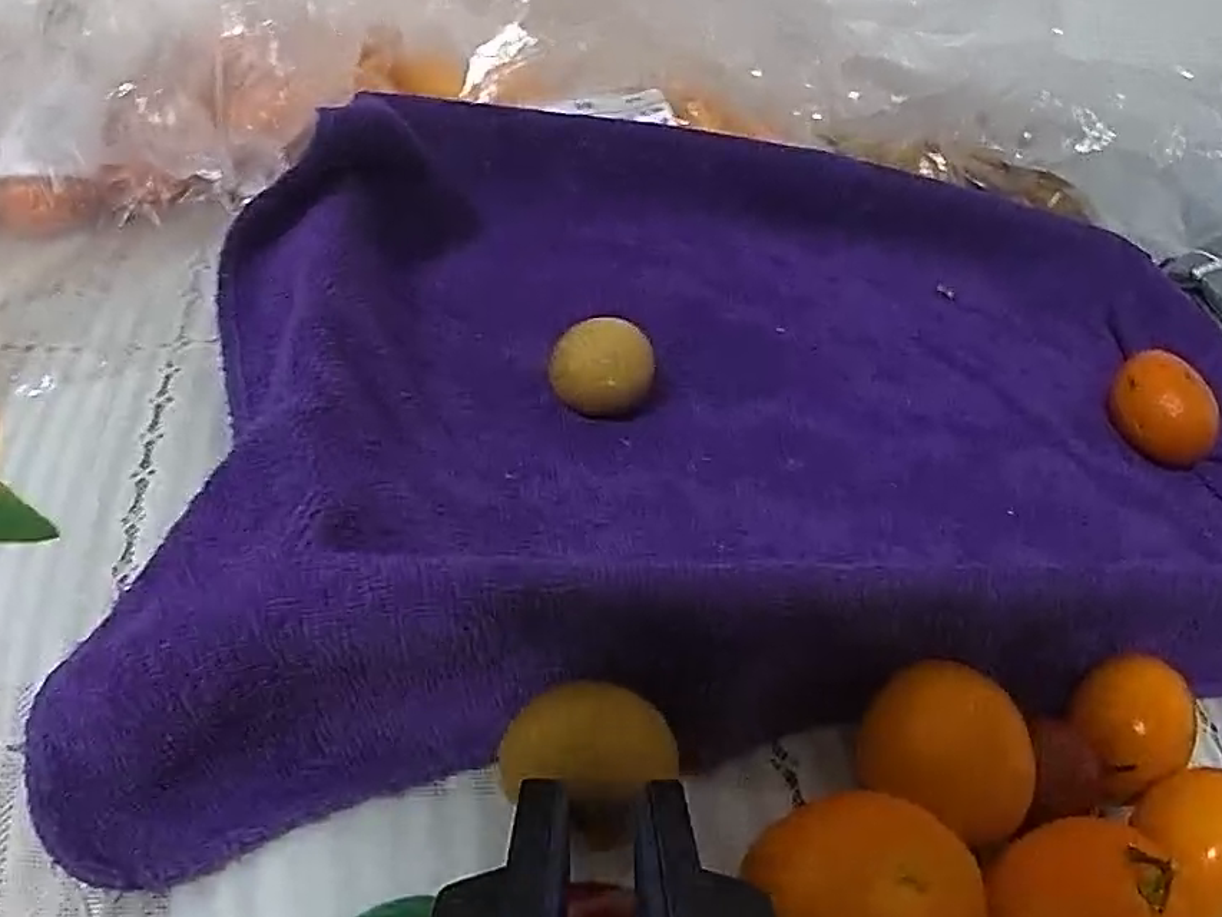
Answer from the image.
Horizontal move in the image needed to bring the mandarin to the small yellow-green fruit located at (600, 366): left.
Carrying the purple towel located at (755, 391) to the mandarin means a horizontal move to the right in the frame.
